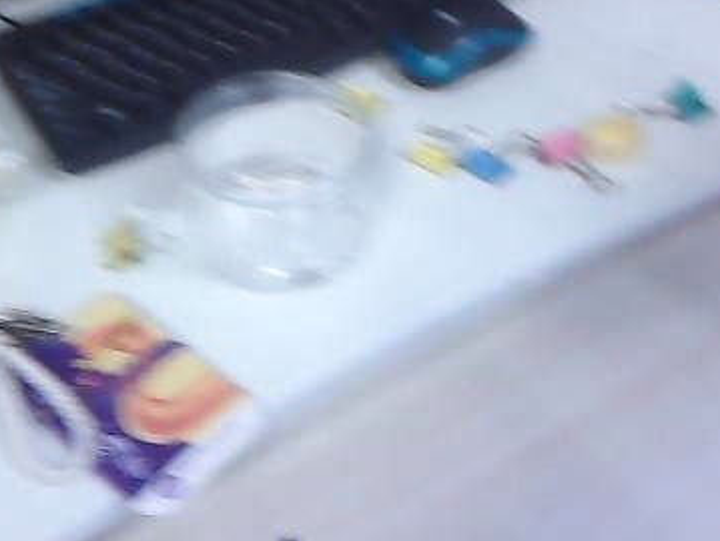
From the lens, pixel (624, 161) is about 53 cm away.
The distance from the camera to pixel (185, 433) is 40 cm.
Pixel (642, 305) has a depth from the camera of 53 cm.
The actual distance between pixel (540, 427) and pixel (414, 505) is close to 8 cm.
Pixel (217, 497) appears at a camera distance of 45 cm.
